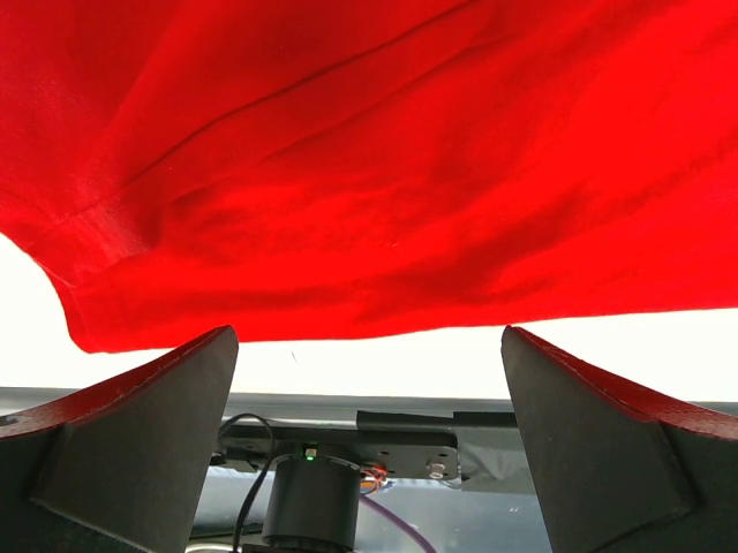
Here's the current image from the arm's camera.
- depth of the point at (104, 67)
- 0.12 m
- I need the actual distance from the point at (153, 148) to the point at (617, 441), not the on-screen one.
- 0.14 m
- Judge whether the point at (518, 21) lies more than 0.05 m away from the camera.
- Yes
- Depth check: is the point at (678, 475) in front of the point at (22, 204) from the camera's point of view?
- Yes
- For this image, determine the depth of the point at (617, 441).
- 0.08 m
